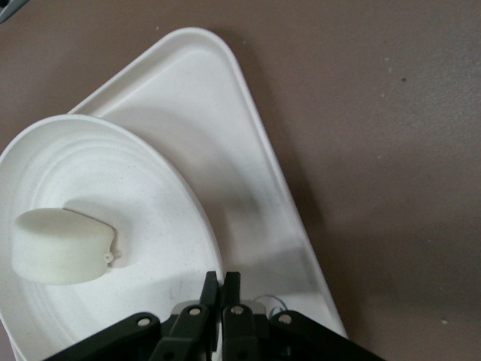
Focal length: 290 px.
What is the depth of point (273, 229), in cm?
16.5
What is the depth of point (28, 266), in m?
0.167
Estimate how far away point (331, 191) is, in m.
0.151
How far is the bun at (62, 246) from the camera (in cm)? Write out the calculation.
True size ≈ 4.7 cm
Endpoints: (57, 285), (67, 209)
Apparent size = √((67 − 57)² + (285 − 209)²) = 77 px
Depth = focal length × true size / apparent size = 290 × 4.7 / 77 = 17.7 cm
